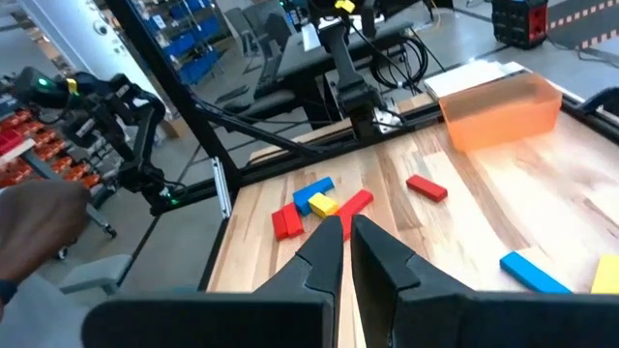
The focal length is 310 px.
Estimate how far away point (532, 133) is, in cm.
56.6
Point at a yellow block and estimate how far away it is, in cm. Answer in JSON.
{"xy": [323, 206], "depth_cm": 59.4}
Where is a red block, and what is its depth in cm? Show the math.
Position in the image: (422, 185)
Opposite edges: (408, 179), (444, 197)
Size in pixels = sqrt((444 - 408)^2 + (197 - 179)^2) = 40 px
Physical size ≈ 7.4 cm
Distance = focal length * physical size / size in pixels = 310 * 7.4 / 40 = 57.4 cm
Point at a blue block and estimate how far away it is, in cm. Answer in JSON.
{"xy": [516, 265], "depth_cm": 38.4}
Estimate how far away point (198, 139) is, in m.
0.741
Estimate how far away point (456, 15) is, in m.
3.865
